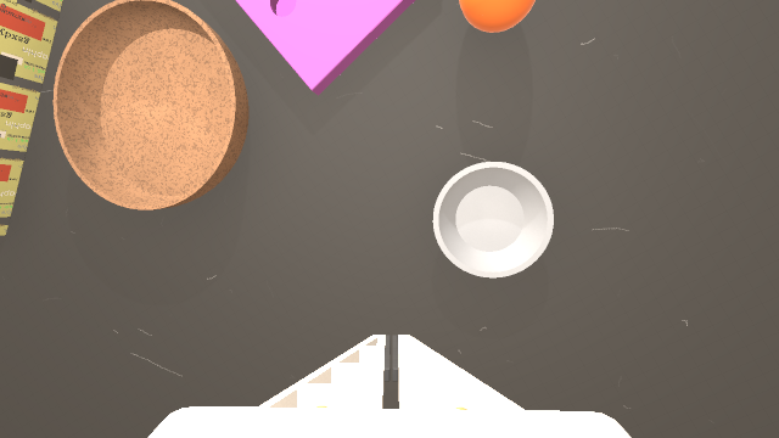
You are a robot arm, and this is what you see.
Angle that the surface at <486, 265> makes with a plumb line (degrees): 40
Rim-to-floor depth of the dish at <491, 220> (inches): 0.5
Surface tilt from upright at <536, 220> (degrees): 41
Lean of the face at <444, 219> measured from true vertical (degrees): 40
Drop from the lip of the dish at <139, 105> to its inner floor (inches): 1.0
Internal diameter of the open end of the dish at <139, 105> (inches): 5.2
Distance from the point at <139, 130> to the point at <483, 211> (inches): 10.1
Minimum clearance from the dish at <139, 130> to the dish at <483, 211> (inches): 5.3
